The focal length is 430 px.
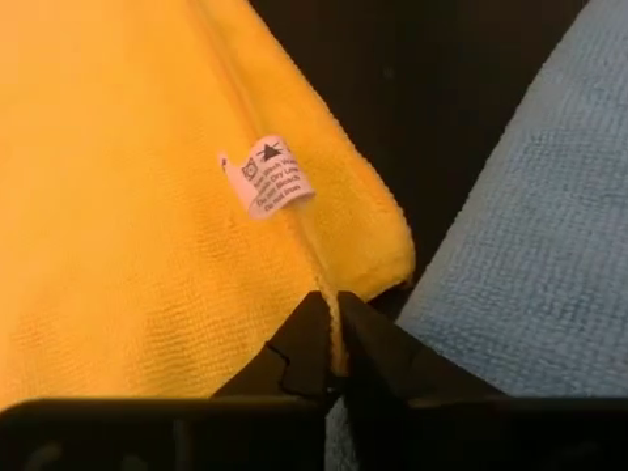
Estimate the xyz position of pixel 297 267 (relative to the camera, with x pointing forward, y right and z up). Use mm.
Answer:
(118, -5, -9)

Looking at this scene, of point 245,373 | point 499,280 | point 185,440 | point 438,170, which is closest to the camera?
point 185,440

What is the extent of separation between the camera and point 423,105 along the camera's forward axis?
5.61 inches

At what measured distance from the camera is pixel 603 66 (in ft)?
0.359

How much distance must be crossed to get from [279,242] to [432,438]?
77 millimetres

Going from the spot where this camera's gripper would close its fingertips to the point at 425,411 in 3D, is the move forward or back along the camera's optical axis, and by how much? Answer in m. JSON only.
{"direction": "back", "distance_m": 0.056}

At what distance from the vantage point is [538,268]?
3.88 inches

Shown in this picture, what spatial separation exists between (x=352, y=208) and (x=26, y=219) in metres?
0.118

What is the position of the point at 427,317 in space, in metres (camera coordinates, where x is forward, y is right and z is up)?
(0.102, 0.027, -0.020)

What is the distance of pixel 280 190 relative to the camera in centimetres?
11.5

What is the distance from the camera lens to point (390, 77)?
149 millimetres

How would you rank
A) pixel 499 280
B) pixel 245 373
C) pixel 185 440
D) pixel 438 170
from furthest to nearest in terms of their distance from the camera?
1. pixel 438 170
2. pixel 499 280
3. pixel 245 373
4. pixel 185 440

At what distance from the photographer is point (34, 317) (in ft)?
0.430

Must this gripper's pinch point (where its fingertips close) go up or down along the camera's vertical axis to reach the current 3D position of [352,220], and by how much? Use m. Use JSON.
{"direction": "up", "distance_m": 0.024}

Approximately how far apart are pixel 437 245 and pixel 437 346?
1.38 inches

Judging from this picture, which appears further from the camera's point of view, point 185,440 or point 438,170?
point 438,170

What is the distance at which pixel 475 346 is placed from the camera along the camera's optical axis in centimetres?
9.7

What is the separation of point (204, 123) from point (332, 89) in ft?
0.153

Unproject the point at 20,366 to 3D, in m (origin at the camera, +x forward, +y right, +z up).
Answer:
(0.126, -0.092, -0.041)

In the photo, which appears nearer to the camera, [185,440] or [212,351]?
[185,440]

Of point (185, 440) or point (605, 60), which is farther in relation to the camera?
point (605, 60)

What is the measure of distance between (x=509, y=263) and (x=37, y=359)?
0.452ft

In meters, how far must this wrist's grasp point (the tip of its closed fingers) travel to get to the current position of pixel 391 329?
0.029

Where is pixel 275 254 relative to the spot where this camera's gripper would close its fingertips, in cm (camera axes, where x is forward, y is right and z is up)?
(1.2, -1.6, 1.5)

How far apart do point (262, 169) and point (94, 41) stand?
0.339 ft

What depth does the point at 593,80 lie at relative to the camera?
0.356 ft

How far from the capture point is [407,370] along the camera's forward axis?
0.066 metres
